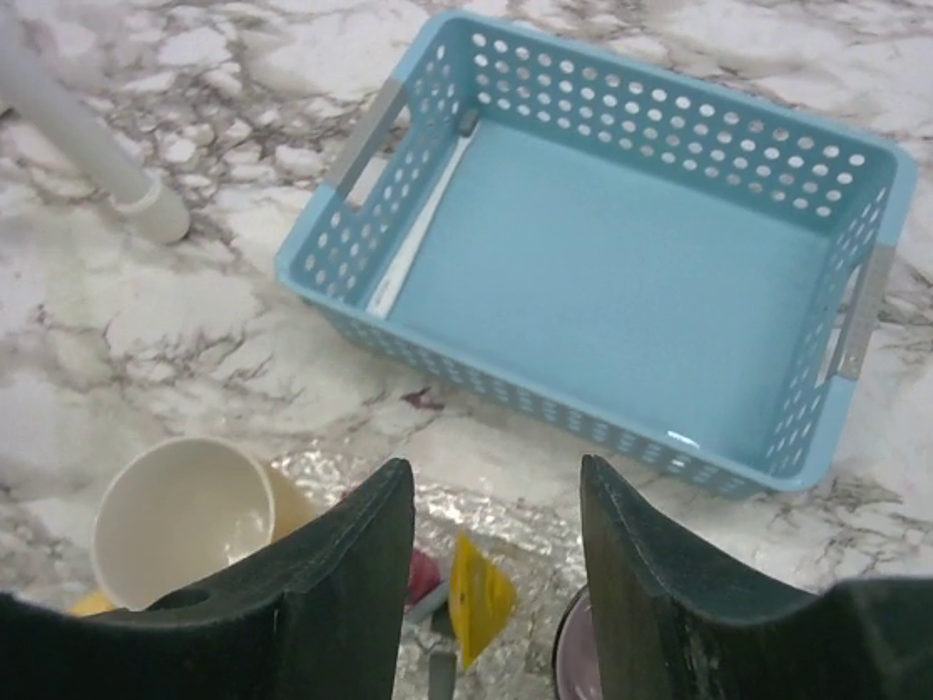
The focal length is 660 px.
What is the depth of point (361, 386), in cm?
41.0
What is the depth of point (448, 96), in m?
0.43
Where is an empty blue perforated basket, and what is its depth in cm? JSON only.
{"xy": [617, 251], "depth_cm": 43.1}
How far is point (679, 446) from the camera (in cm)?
30.7
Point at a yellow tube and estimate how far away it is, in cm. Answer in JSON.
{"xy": [479, 598], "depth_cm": 23.6}
